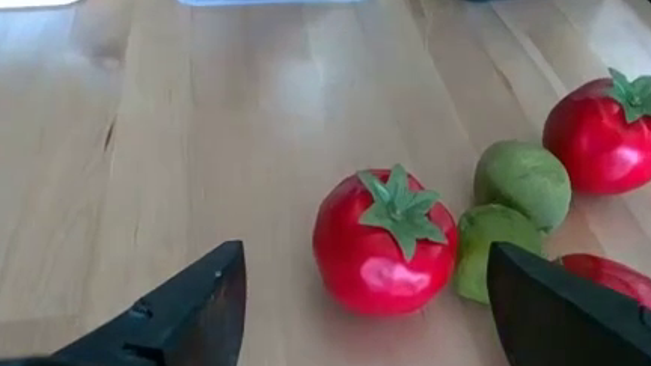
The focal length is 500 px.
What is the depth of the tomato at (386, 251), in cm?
22.2
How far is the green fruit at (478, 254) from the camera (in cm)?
25.5
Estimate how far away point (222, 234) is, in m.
0.275
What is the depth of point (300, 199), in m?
0.294
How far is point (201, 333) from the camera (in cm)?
7.4
